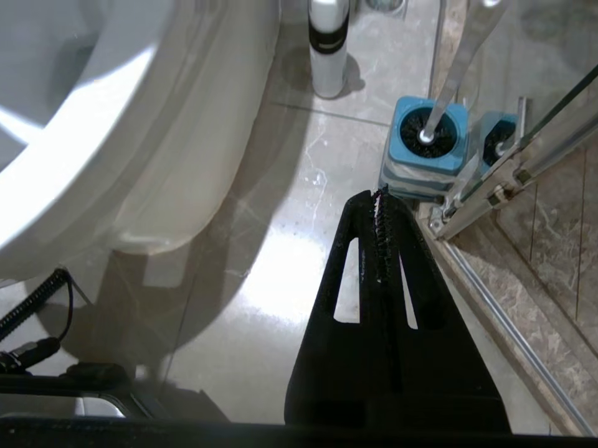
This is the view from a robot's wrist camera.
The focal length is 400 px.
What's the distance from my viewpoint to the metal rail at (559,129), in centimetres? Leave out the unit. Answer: 26.9
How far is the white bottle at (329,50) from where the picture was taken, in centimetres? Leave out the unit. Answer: 54.2
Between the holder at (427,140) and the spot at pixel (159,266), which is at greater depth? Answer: spot at pixel (159,266)
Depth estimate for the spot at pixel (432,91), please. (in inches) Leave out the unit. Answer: 25.6
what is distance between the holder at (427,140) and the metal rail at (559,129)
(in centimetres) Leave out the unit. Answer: 22.9
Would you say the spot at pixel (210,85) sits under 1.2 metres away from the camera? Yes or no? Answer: Yes.
